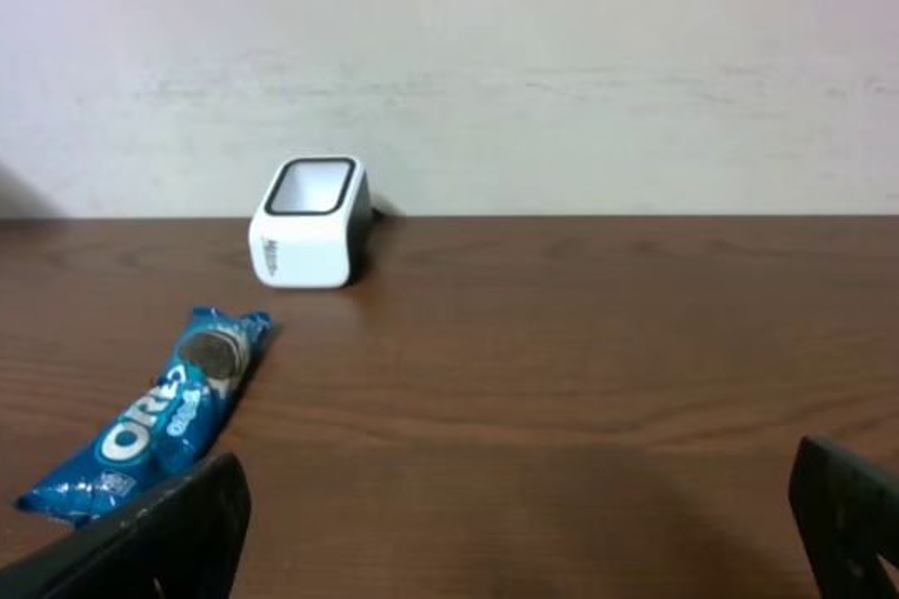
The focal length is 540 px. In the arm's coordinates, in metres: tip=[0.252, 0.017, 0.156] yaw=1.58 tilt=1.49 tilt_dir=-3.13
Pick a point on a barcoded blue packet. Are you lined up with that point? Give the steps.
Barcoded blue packet: at (158, 435)
Going straight down, the gripper lands: below the picture
Error right in the picture ~ -0.203 m
Error up in the picture ~ 0.158 m
Picture right, in the arm's axes = (cos(yaw), sin(yaw)) = (cos(1.58), sin(1.58)) = (-0.009, 1.000)
Picture up, in the arm's axes = (-sin(yaw), cos(yaw)) = (-1.000, -0.009)
Move = error right * picture right + error up * picture up = -0.203 * (-0.009, 1.000) + 0.158 * (-1.000, -0.009) = (-0.156, -0.204) m
Goal = tip + move = (0.252, 0.017) + (-0.156, -0.204) = (0.096, -0.187) m
Distance to move = sqrt((-0.156)**2 + (-0.204)**2) = 0.257 m
Lined up (within 0.02 m)? 0.257 >= 0.02, so no
